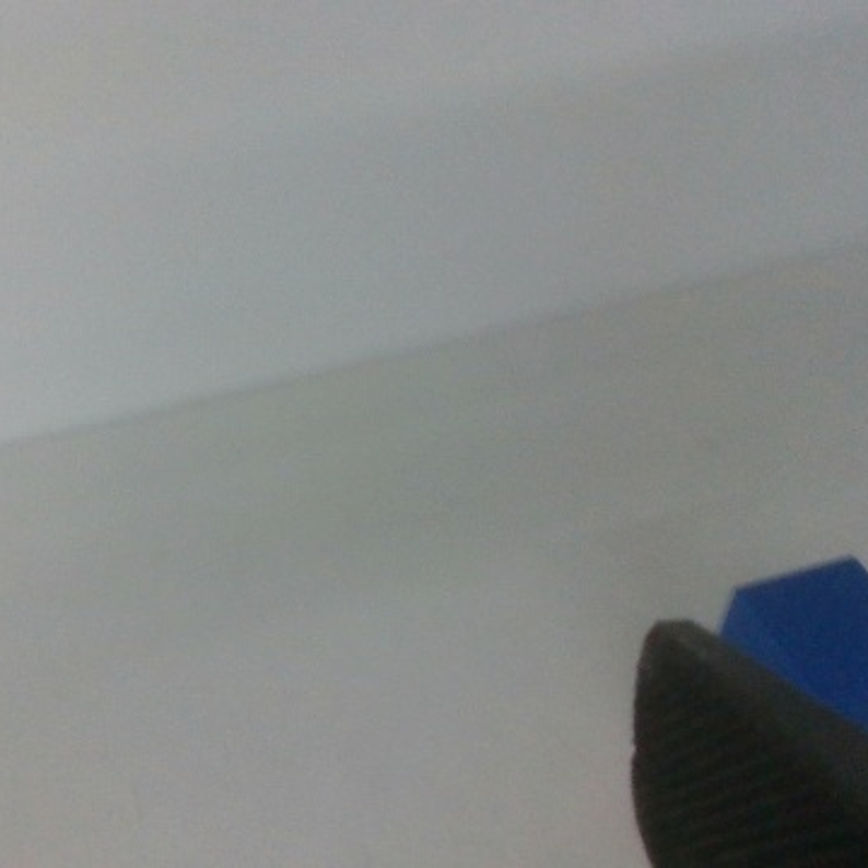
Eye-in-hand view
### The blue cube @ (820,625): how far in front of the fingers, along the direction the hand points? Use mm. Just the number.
228

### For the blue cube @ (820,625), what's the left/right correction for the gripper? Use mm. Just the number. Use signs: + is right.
189

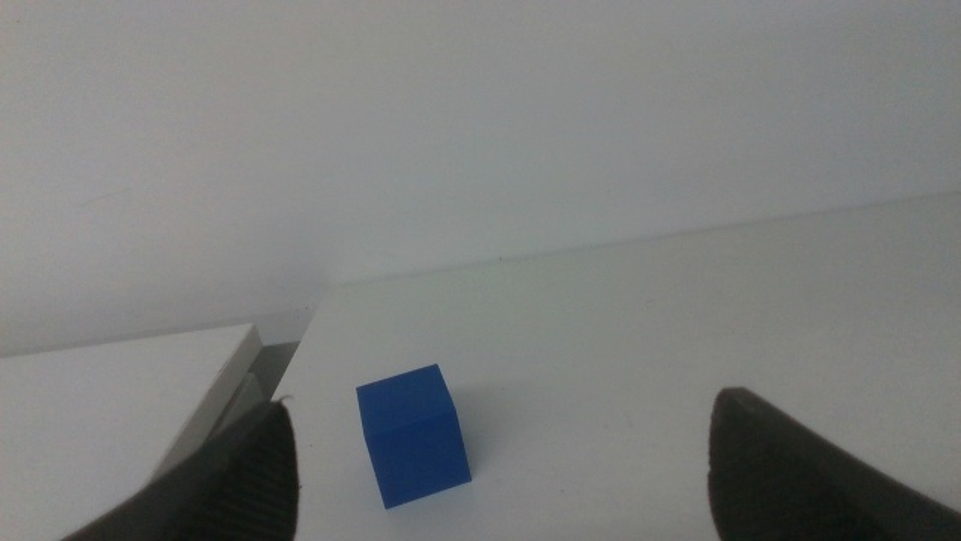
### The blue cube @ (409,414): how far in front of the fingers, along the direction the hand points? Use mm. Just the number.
211

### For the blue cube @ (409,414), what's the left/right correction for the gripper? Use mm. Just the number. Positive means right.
-43

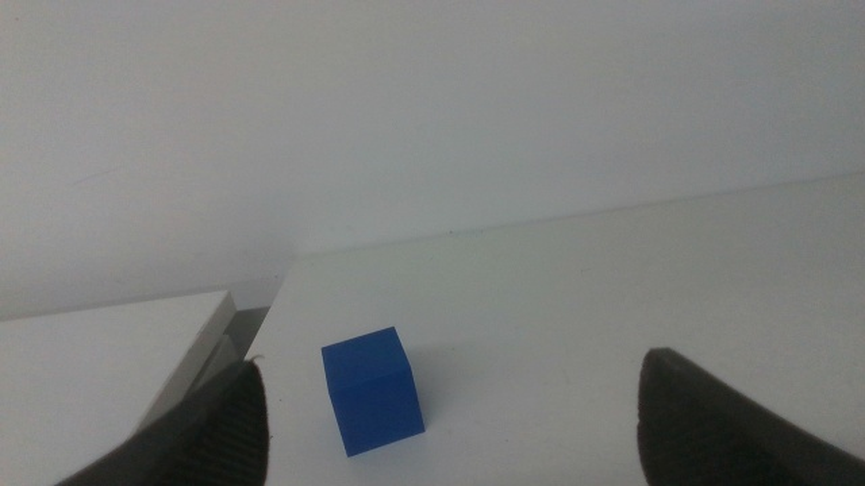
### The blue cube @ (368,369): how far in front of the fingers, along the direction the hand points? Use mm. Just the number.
214

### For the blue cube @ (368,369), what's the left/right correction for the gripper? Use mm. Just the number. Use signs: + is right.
-43

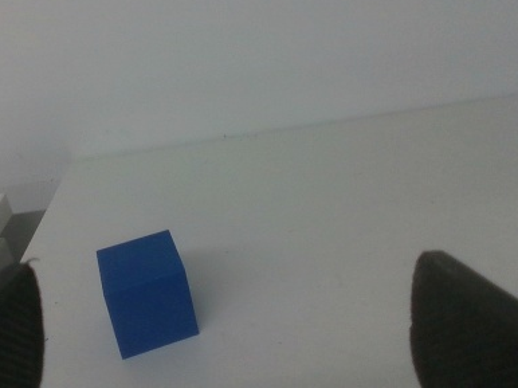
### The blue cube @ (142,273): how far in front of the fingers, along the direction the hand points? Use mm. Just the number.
213

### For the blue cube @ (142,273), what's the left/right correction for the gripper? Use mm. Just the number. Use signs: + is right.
-43

